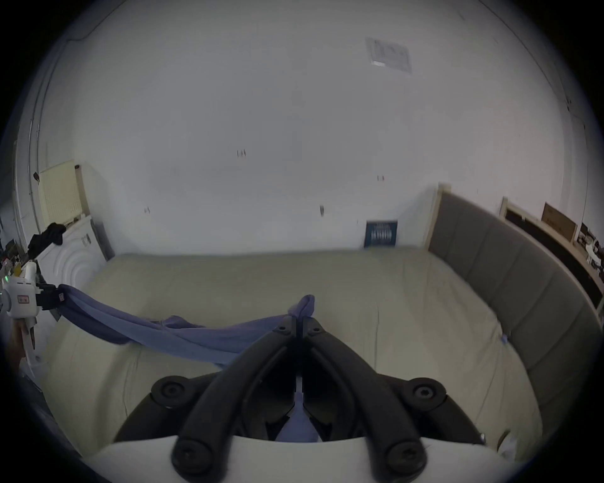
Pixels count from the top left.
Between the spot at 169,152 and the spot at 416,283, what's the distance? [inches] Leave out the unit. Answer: 47.3
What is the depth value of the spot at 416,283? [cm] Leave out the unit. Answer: 55.2
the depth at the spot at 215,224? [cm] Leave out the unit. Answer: 81.8
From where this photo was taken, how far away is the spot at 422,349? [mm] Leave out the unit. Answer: 331
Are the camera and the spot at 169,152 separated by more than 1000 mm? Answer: No.
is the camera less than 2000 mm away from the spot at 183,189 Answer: Yes.
